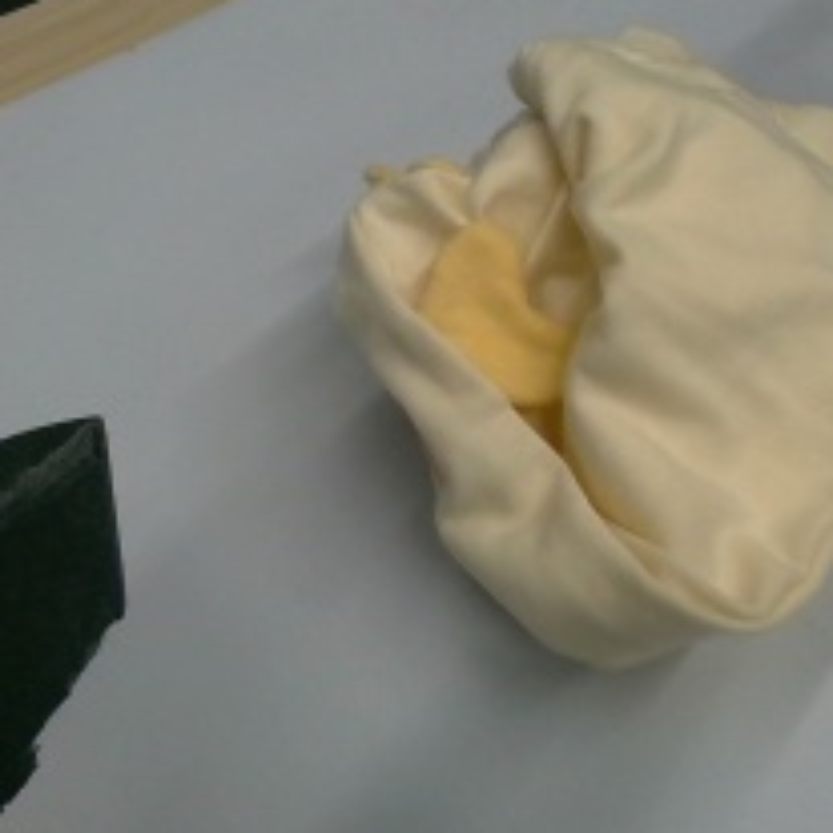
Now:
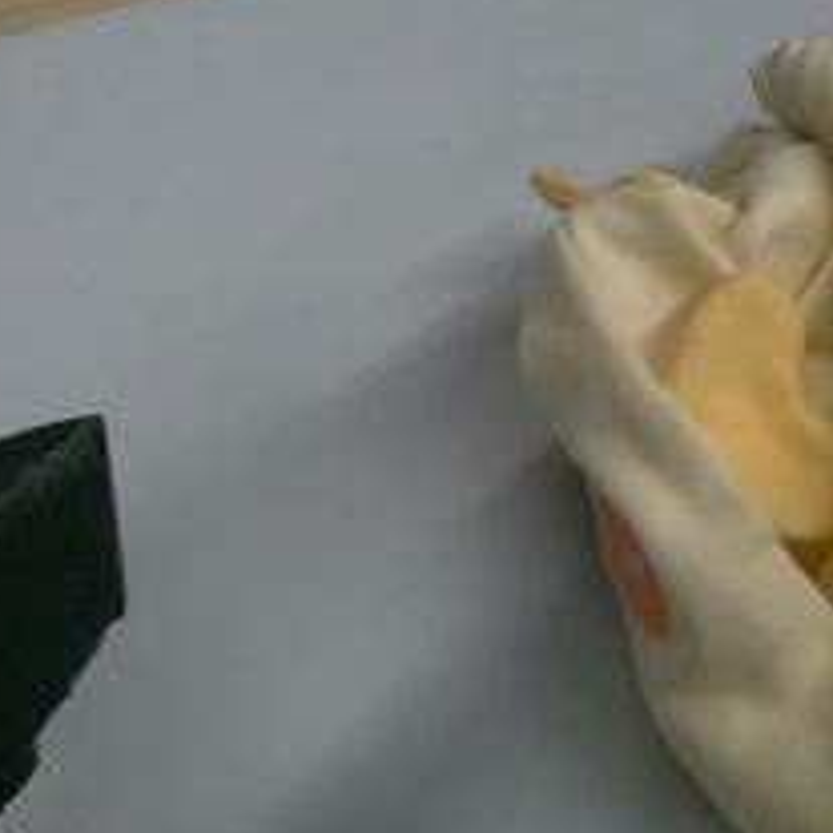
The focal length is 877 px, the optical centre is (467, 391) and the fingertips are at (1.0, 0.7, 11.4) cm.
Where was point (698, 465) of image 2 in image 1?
[444, 362]
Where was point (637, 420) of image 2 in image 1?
[401, 337]
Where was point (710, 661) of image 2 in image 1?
[462, 492]
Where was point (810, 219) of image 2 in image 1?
[532, 178]
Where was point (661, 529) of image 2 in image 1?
[423, 408]
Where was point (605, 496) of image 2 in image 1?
[393, 394]
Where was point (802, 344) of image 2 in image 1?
[523, 269]
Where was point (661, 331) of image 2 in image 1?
[423, 275]
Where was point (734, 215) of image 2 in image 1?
[469, 183]
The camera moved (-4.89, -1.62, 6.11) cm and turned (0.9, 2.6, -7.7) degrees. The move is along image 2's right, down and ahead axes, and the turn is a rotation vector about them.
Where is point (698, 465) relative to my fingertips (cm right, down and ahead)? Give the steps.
Same point in image 1: (444, 362)
Lens distortion: small
Corrected for the turn = (444, 362) rotated by (-0.9, -2.6, 7.7) degrees = (407, 370)
Parallax in x = 407 - 698 = -291 px
Pixels from centre = 407 - 467 = -60 px
Depth = (focal length * move right - pixels from centre * move ahead) / parallax = (877 * (-4.89) - (-60) * 6.11) / (-291) = (-4288.53 - (-366.6)) / (-291) = -3921.93 / (-291) = 13.5 cm
Right of the camera = (x - centre x) * depth / focal length = (698 - 467) * 13.5 / 877 = 3.6 cm
Down from the camera = (y - centre y) * depth / focal length = (465 - 391) * 13.5 / 877 = 1.1 cm
Offset = (right, down, depth) - fingertips = (3.6, 1.1, 13.5) - (1.0, 0.7, 11.4) = (2.6, 0.4, 2.1) cm
Between the fingers? no
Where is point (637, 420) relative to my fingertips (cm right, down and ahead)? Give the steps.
Same point in image 1: (401, 337)
Lens distortion: small
Corrected for the turn = (401, 337) rotated by (-0.9, -2.6, 7.7) degrees = (368, 340)
Parallax in x = 368 - 637 = -269 px
Pixels from centre = 368 - 467 = -99 px
Depth = (focal length * move right - pixels from centre * move ahead) / parallax = (877 * (-4.89) - (-99) * 6.11) / (-269) = (-4288.53 - (-604.89)) / (-269) = -3683.64 / (-269) = 13.7 cm
Right of the camera = (x - centre x) * depth / focal length = (637 - 467) * 13.7 / 877 = 2.7 cm
Down from the camera = (y - centre y) * depth / focal length = (420 - 391) * 13.7 / 877 = 0.5 cm
Offset = (right, down, depth) - fingertips = (2.7, 0.5, 13.7) - (1.0, 0.7, 11.4) = (1.7, -0.2, 2.3) cm
Between the fingers? no
